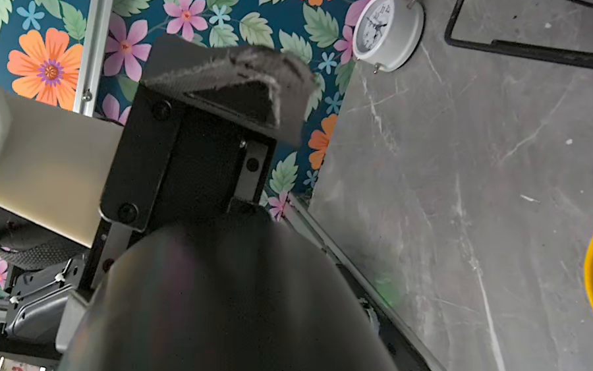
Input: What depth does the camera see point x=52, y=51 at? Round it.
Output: It's roughly 0.61 m from the lens.
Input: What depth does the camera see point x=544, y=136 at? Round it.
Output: It's roughly 0.42 m from the lens.
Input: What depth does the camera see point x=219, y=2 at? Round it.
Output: It's roughly 0.68 m from the lens.
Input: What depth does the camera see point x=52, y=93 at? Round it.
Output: It's roughly 0.63 m from the lens.
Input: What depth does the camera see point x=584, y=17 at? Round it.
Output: It's roughly 0.41 m from the lens.
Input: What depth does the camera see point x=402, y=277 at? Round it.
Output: It's roughly 0.54 m from the lens.
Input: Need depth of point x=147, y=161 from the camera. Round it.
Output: Point x=147, y=161 sits about 0.17 m away.
